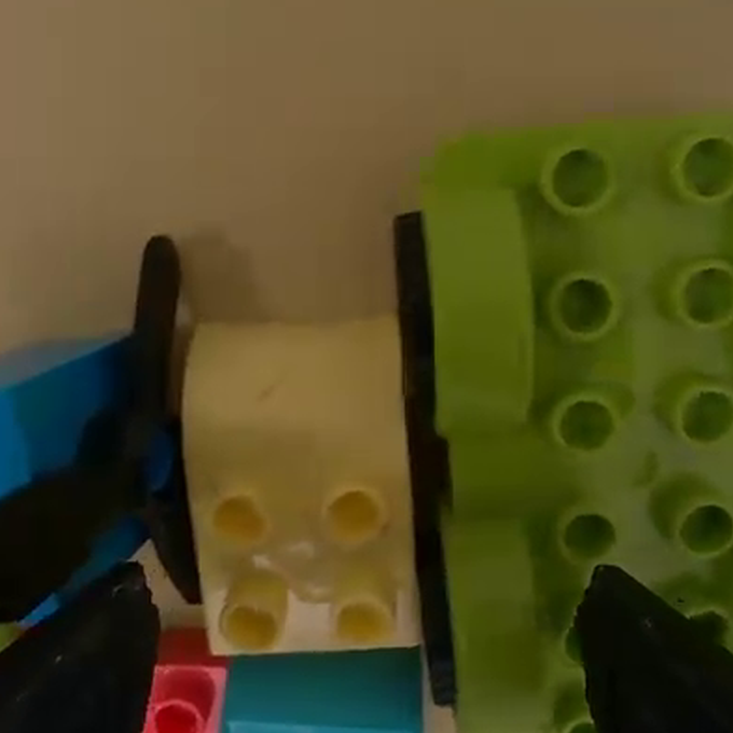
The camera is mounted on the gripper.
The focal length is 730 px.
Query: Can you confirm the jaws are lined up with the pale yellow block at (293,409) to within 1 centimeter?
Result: No
